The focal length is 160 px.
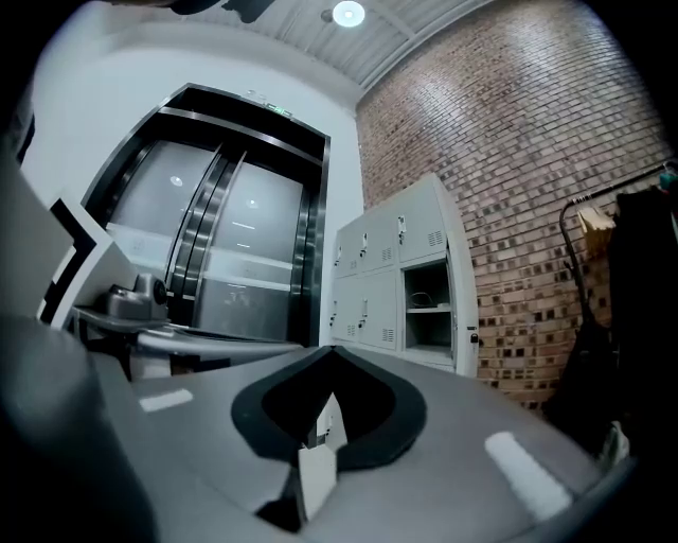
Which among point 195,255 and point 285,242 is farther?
point 285,242

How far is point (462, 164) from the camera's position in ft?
3.053

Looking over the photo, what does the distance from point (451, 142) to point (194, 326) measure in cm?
244.6

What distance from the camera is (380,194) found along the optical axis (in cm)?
164.1

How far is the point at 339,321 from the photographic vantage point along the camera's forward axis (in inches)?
44.24

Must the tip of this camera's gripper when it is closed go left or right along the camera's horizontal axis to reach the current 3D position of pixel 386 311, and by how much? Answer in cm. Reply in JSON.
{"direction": "right", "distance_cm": 26.5}

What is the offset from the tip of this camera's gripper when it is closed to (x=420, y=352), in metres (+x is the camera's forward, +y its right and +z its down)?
(0.524, 0.376, 0.326)

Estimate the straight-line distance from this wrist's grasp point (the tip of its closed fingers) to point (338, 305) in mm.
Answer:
1085

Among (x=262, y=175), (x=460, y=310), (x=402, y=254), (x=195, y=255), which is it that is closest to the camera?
(x=460, y=310)

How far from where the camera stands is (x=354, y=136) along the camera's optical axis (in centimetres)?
220.1

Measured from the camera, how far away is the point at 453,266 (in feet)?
1.933

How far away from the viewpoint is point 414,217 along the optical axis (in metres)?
0.792

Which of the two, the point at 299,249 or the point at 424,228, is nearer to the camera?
the point at 424,228

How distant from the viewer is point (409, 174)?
4.441 ft

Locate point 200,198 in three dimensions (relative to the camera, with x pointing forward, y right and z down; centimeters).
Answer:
(97.0, -108.4, -55.2)

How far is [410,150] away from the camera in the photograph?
4.492 ft

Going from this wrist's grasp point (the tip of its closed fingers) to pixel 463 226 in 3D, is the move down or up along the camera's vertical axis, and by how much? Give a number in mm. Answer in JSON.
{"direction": "up", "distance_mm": 345}

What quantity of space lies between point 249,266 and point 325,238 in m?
0.666

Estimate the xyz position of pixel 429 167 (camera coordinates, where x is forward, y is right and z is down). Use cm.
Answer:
(117.9, 81.6, -91.3)

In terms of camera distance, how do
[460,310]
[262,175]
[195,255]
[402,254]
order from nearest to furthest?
[460,310] < [402,254] < [195,255] < [262,175]

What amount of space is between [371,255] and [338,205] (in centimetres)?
81.2

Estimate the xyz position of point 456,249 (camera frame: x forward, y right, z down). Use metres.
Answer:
(0.602, 0.511, -0.083)

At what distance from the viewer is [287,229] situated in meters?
1.401

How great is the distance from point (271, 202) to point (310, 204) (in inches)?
15.43

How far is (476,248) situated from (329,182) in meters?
1.441

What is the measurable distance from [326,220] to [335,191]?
1.348ft

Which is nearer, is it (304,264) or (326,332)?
(326,332)
